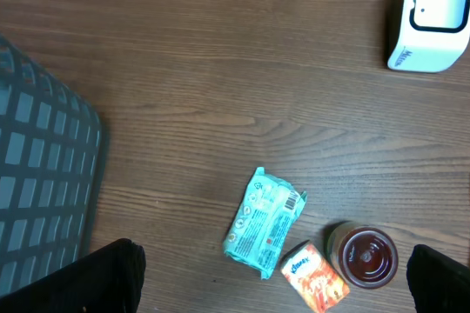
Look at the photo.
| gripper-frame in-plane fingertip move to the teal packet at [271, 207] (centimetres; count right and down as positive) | (-0.3, 14.6) |
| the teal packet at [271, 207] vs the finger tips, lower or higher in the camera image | higher |
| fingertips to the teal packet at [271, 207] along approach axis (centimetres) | 22.8 |
